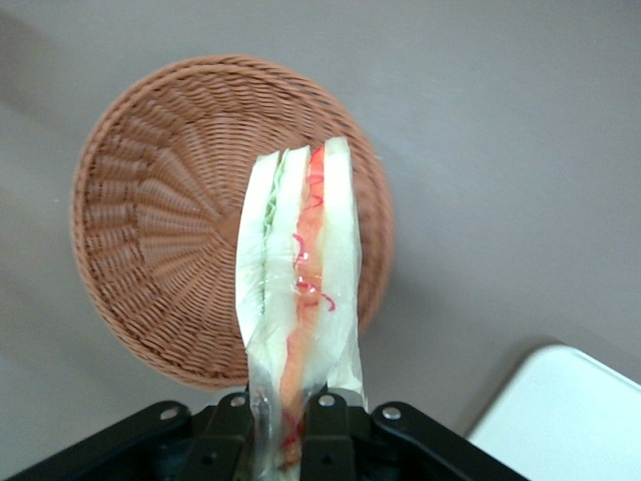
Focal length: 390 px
Find the depth of the sandwich @ (x=298, y=301).
5 inches.
Need depth of the point at (x=124, y=71) from the camera.
(A) 31 inches (B) 15 inches
B
How distant is the point at (x=404, y=444) from the sandwich @ (x=298, y=301)?
(A) 4 inches (B) 2 inches
B
Which is nearer to the camera, would you say: the point at (x=231, y=147) or the point at (x=248, y=210)?
(A) the point at (x=248, y=210) (B) the point at (x=231, y=147)
A
